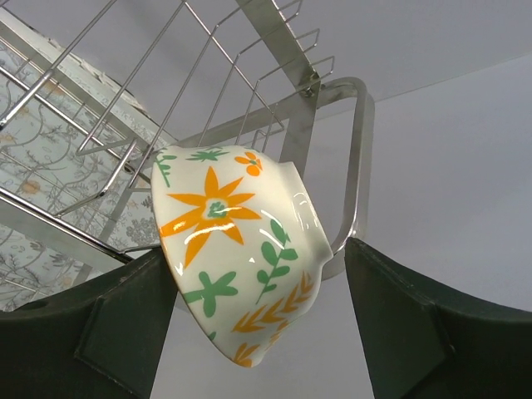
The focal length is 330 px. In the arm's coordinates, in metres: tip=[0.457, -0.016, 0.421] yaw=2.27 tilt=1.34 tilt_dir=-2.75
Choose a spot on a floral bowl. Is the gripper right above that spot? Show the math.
Floral bowl: pixel (246, 248)
Where the gripper would land: (263, 245)
Gap right in the picture ≈ -0.028 m
Gap up in the picture ≈ -0.007 m
Picture right, in the arm's axes = (cos(yaw), sin(yaw)) = (cos(2.27), sin(2.27)) = (-0.644, 0.765)
Picture up, in the arm's axes = (-sin(yaw), cos(yaw)) = (-0.765, -0.644)
Move = gap right × picture right + gap up × picture up = -0.028 × (-0.644, 0.765) + (-0.007) × (-0.765, -0.644) = (0.023, -0.017) m
Target = tip + move = (0.457, -0.016) + (0.023, -0.017) = (0.480, -0.033) m
Distance to move = √(0.023² + (-0.017)²) = 0.029 m
Lined up (within 0.02 m)? 0.029 ≥ 0.02, so no
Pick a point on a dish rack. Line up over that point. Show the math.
Dish rack: pixel (52, 166)
Where the gripper would land: (263, 245)
Gap right in the picture ≈ 0.028 m (as if seen from straight overhead; perspective puts the point's pixel left of the landing spot)
Gap up in the picture ≈ 0.161 m
Picture right, in the arm's axes = (cos(yaw), sin(yaw)) = (cos(2.27), sin(2.27)) = (-0.644, 0.765)
Picture up, in the arm's axes = (-sin(yaw), cos(yaw)) = (-0.765, -0.644)
Move = gap right × picture right + gap up × picture up = 0.028 × (-0.644, 0.765) + 0.161 × (-0.765, -0.644) = (-0.141, -0.082) m
Target = tip + move = (0.457, -0.016) + (-0.141, -0.082) = (0.316, -0.098) m
Distance to move = √((-0.141)² + (-0.082)²) = 0.163 m
Lined up before the move (within 0.02 m)? 0.163 ≥ 0.02, so no
